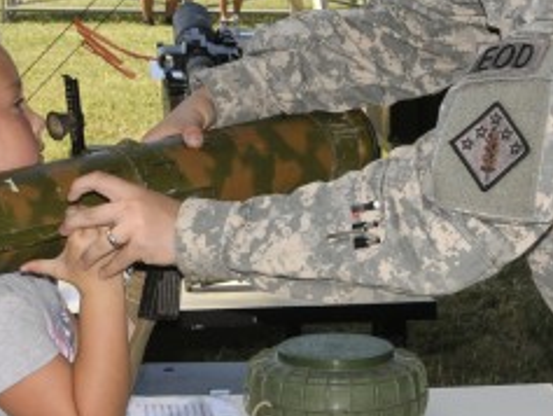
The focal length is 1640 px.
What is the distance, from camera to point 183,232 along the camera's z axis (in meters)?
2.43

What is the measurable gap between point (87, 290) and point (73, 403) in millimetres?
165

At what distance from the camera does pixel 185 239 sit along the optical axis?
2426 millimetres

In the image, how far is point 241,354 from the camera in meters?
6.74

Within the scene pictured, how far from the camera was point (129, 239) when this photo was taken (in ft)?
7.86

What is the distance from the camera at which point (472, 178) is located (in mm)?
2234

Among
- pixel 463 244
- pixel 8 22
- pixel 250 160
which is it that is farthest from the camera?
pixel 8 22

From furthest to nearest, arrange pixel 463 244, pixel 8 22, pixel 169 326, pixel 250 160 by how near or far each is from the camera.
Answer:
pixel 8 22, pixel 169 326, pixel 250 160, pixel 463 244

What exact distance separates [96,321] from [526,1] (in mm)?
786

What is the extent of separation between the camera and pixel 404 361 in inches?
133

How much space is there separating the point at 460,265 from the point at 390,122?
4.71m

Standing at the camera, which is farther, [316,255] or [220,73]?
[220,73]

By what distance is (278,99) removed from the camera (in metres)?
3.11

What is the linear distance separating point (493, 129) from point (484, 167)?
0.05 m

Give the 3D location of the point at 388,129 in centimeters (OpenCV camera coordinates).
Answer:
(48, -33, 700)

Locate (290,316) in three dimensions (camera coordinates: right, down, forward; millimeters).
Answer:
(44, 344, 5257)

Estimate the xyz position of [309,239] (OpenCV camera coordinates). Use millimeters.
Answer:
(48, 46, 2403)

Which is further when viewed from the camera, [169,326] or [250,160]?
[169,326]

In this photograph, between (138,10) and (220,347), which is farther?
(138,10)

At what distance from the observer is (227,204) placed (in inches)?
97.1

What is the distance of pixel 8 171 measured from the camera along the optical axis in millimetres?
2427

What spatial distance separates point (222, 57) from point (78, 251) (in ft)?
8.40

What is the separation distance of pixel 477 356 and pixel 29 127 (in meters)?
4.32
